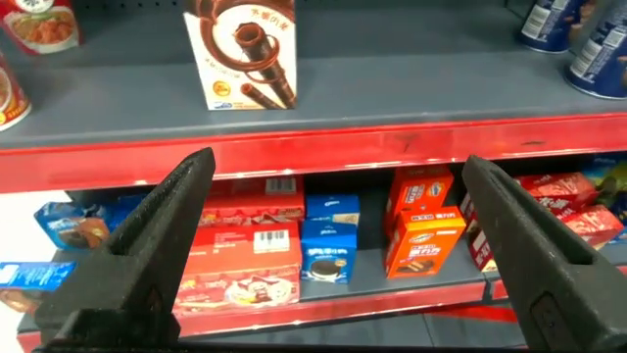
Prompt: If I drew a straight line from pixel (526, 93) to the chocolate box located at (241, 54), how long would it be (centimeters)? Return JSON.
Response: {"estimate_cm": 29.8}

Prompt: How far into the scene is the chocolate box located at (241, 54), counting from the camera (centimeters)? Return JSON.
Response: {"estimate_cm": 26.7}

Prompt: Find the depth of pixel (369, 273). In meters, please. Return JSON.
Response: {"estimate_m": 0.646}

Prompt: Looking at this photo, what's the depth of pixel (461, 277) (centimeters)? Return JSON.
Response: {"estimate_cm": 63.9}

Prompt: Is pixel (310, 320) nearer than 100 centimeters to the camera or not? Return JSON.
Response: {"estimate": true}

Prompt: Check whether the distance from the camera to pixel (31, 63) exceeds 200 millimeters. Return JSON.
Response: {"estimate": true}

